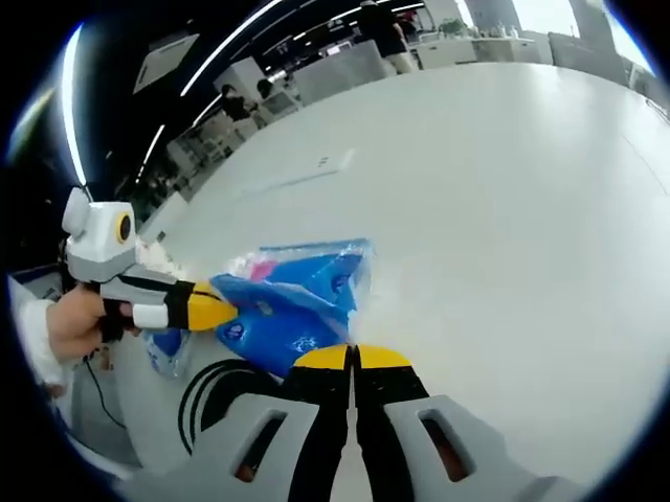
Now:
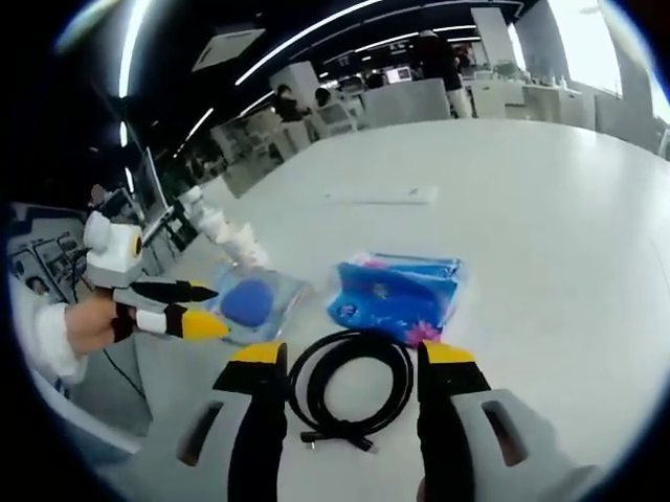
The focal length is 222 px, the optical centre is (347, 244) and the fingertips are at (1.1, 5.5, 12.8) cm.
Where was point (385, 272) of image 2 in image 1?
[258, 286]
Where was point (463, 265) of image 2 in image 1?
[366, 245]
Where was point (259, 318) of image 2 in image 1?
[173, 346]
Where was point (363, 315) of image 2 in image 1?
[251, 335]
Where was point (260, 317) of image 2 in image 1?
[174, 345]
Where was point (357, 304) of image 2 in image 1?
[244, 323]
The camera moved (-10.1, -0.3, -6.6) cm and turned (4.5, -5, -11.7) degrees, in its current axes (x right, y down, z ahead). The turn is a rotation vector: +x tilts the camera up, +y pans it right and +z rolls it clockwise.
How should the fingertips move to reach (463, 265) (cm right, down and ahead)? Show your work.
Same point in image 1: (366, 245)
Lens distortion: too large to triangulate
Depth by eye ≈ 22.4 cm
Right of the camera ≈ 12.9 cm
Down from the camera ≈ 2.3 cm
From the fingertips = (right, down, depth) − fingertips = (12.9, 2.3, 22.4) − (1.1, 5.5, 12.8) = (11.8, -3.2, 9.6) cm
Is that point where the fingertips would close? no
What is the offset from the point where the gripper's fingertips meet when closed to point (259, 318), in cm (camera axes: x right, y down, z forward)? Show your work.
Same point in image 1: (173, 346)
Lens distortion: too large to triangulate
Depth by eye ≈ 26.3 cm
Right of the camera ≈ -11.6 cm
Down from the camera ≈ 9.8 cm
From the fingertips = (right, down, depth) − fingertips = (-11.6, 9.8, 26.3) − (1.1, 5.5, 12.8) = (-12.7, 4.3, 13.5) cm
Is that point where the fingertips would close? no
